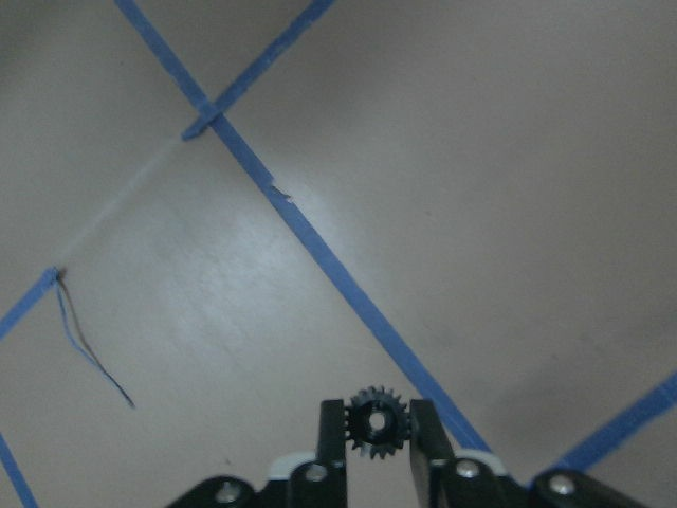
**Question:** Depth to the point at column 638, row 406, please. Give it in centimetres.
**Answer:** 20.6

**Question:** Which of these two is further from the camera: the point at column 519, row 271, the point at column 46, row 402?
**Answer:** point at column 46, row 402

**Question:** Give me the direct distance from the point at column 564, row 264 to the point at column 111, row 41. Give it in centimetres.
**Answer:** 29.0

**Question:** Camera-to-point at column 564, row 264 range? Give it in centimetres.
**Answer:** 21.8

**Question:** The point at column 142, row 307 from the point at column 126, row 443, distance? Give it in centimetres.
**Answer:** 7.8

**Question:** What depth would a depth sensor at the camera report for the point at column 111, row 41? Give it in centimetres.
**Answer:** 30.4

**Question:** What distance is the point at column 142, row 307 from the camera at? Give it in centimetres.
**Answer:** 28.3

